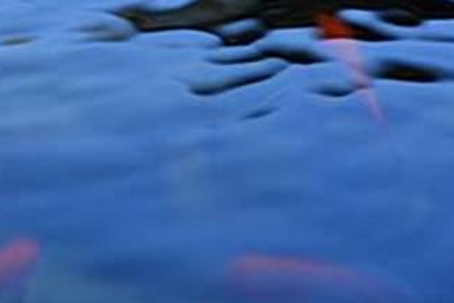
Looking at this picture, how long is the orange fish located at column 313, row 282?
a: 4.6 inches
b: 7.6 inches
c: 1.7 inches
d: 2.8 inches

d

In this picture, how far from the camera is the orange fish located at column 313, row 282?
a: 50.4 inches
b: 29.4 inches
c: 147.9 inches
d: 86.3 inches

b

